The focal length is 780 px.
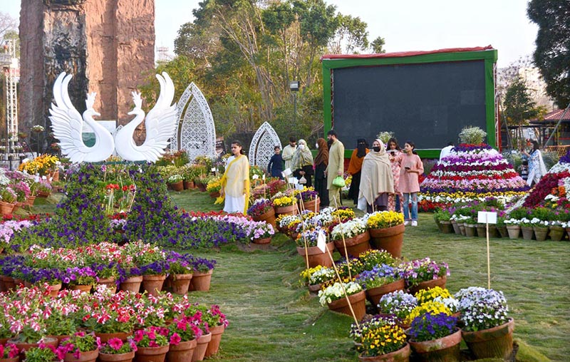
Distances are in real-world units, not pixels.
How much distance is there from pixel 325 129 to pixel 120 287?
15.7 meters

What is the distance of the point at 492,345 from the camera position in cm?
537

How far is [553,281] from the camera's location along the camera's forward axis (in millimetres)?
8797

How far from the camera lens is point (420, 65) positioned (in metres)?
22.7

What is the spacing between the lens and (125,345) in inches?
215

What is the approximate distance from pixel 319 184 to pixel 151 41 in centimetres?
2909

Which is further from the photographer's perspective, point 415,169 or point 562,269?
point 415,169

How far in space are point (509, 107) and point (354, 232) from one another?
1524 inches

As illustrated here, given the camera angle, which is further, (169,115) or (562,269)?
(169,115)

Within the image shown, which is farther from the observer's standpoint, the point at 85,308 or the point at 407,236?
the point at 407,236

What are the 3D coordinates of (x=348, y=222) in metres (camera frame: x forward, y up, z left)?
(9.51, -0.51, -0.78)

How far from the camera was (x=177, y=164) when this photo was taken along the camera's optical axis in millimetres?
28609

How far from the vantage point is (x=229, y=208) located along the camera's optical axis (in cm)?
1468

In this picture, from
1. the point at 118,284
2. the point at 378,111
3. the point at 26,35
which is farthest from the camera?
the point at 26,35

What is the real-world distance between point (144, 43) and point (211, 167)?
1951cm

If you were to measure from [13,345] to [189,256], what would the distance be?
4.16 meters

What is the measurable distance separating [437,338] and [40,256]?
5.16 meters

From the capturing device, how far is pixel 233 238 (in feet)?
41.3

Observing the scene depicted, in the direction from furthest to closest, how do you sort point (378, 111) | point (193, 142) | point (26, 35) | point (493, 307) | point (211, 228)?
point (26, 35) → point (193, 142) → point (378, 111) → point (211, 228) → point (493, 307)

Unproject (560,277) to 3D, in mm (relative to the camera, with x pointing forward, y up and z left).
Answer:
(9055, -1120, -3196)

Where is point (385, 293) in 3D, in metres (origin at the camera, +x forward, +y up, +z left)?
(6.98, -1.00, -0.90)

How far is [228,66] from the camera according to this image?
159ft

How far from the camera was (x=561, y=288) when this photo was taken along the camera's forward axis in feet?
27.6
